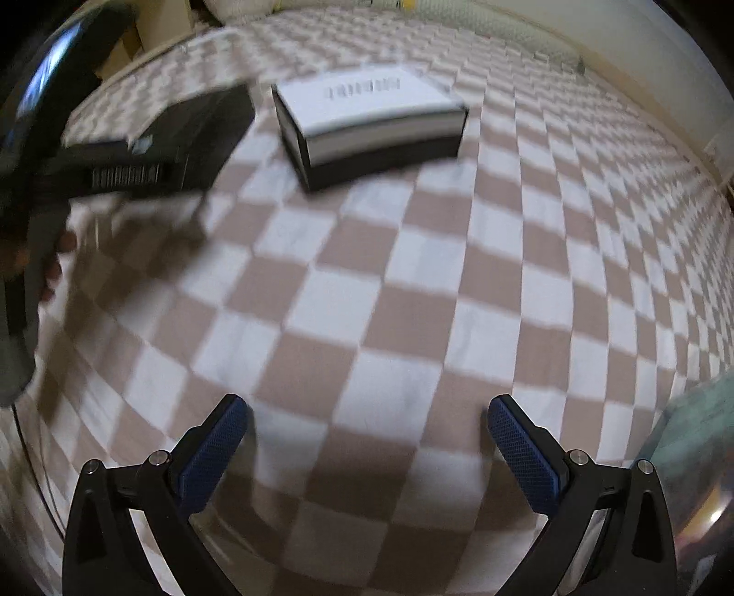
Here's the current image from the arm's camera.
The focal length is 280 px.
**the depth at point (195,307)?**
Roughly 133 millimeters.

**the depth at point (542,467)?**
Roughly 63 millimeters.

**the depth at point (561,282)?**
Roughly 147 millimeters.

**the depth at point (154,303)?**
Roughly 133 millimeters.

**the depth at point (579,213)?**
Roughly 172 millimeters.

